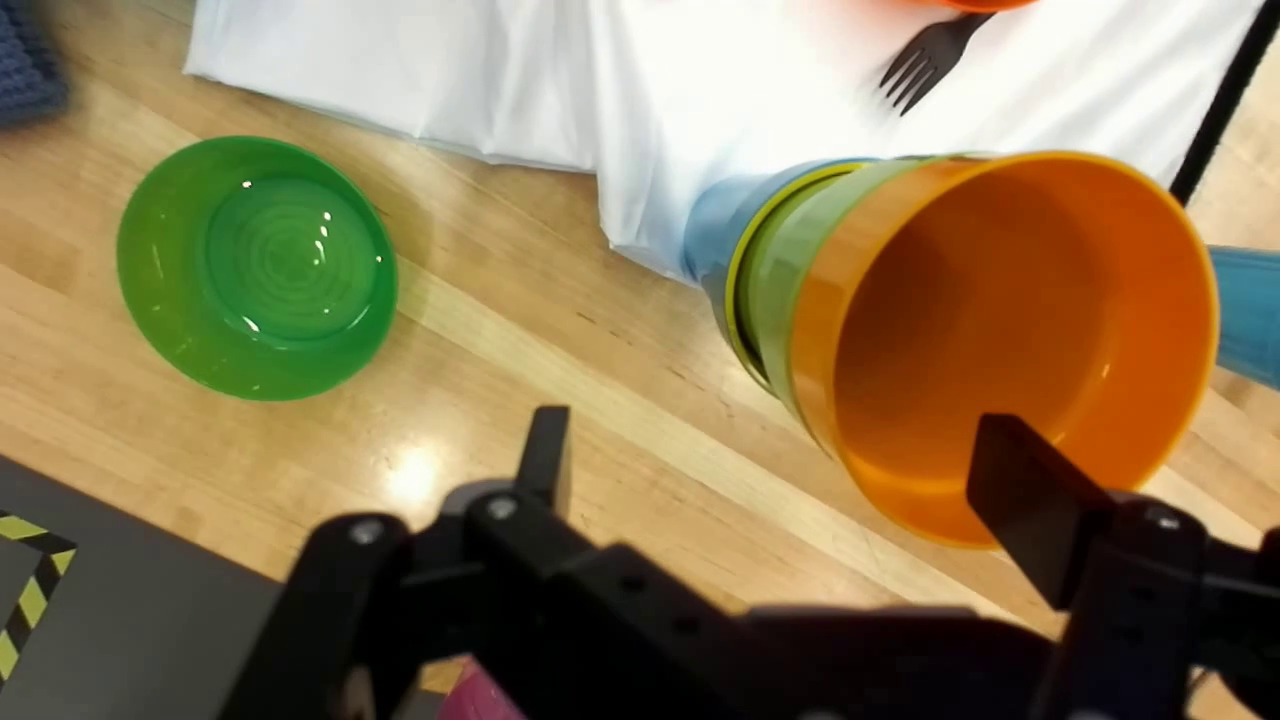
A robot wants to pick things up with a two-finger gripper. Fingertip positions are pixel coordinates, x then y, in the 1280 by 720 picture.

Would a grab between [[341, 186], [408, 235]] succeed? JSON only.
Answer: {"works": false, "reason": "too_narrow"}

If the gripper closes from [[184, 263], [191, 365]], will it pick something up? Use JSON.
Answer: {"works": false, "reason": "slips"}

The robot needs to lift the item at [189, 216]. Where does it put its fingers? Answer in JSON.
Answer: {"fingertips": [[198, 125], [240, 196]]}

